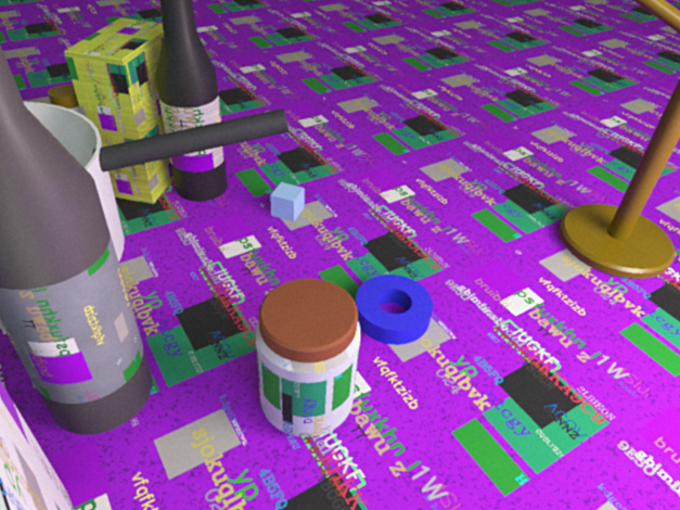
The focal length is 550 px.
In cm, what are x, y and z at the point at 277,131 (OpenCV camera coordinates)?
(-5.7, -11.1, 49.2)

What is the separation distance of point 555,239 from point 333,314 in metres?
0.345

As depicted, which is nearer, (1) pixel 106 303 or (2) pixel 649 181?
(1) pixel 106 303

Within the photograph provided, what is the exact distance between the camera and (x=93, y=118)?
0.557 m

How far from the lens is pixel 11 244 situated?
0.929 ft

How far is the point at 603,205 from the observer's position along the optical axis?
63.3 centimetres

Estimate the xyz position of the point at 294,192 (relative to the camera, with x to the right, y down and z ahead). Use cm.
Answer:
(-5.0, -6.8, 59.9)

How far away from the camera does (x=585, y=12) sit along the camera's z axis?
1.229 meters

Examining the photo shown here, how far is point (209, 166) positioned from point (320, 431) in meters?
0.327

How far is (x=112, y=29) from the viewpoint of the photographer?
1.838ft

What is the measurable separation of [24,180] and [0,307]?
3.48 inches

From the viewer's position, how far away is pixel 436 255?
0.574m

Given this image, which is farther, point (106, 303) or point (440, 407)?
point (440, 407)

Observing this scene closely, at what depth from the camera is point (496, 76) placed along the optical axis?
934 mm

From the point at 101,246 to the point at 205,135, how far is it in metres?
0.189

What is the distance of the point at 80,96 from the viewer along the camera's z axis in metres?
0.543

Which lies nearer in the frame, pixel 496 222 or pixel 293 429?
pixel 293 429

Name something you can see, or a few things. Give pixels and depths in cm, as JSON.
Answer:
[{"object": "block", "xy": [287, 202], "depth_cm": 59.0}, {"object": "box", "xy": [124, 98], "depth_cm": 53.2}, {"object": "jar", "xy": [307, 356], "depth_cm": 34.6}]
